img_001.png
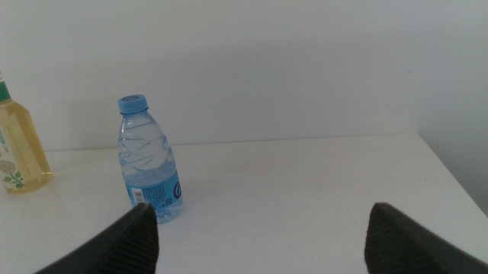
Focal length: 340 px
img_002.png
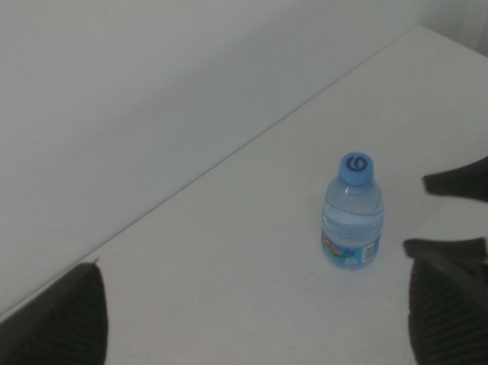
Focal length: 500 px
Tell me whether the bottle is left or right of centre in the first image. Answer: left
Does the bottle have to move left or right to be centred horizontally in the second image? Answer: left
